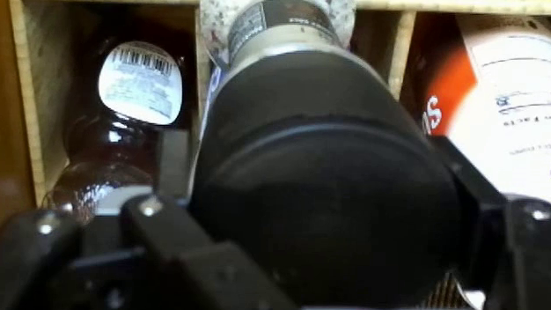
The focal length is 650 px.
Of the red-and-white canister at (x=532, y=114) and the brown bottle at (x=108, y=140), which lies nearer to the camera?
The red-and-white canister.
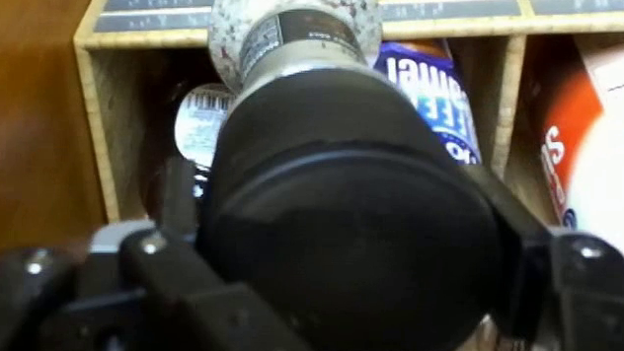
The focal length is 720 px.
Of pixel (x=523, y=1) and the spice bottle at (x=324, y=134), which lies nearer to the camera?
The spice bottle at (x=324, y=134).
